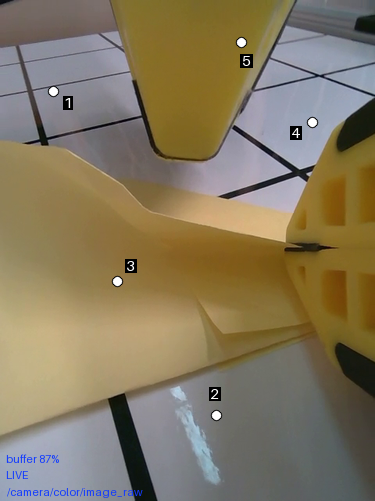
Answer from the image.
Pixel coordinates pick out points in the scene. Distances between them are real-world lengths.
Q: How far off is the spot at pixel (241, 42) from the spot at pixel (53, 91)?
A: 22.4 centimetres
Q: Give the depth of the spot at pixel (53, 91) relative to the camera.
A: 23.7 centimetres
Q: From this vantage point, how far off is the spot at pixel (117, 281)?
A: 9.6 centimetres
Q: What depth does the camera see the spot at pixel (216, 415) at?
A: 6.9 centimetres
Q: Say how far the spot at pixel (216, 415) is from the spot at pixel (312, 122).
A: 16.5 centimetres
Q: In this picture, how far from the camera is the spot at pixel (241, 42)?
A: 6.3 centimetres
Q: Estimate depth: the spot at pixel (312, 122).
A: 17.4 centimetres
